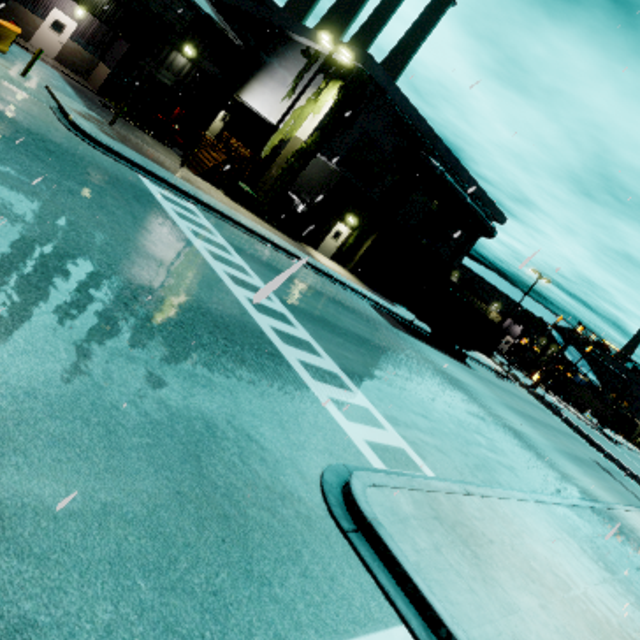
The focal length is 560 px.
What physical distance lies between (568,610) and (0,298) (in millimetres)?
11343

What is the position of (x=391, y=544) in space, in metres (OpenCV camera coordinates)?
(1.04, 3.15, 8.76)

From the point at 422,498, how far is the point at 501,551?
2.05 meters

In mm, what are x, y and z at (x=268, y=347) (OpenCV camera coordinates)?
(-1220, 539, 13615)

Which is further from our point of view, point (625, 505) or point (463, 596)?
point (625, 505)

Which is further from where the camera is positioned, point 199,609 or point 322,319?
point 322,319

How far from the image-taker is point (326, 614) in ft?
22.8

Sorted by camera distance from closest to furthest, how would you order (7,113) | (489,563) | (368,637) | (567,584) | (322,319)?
(368,637), (489,563), (567,584), (7,113), (322,319)

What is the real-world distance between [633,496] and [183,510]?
1631 inches

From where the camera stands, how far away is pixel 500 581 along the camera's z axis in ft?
34.4

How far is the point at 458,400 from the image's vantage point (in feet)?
83.6

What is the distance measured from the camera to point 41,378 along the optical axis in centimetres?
684

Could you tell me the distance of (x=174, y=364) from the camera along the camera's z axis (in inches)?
374

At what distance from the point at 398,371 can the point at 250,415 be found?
12.6m

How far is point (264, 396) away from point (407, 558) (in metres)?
3.77

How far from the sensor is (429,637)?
7.89 metres

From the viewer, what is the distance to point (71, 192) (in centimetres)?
1335

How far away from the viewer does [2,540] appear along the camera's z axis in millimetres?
4868

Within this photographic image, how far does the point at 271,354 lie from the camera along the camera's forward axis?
13353mm

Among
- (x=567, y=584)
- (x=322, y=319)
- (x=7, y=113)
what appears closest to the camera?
(x=567, y=584)

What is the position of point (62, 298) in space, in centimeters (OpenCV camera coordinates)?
(-396, -40, 878)

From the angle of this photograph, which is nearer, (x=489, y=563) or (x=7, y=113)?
(x=489, y=563)

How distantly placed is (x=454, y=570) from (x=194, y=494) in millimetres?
4759
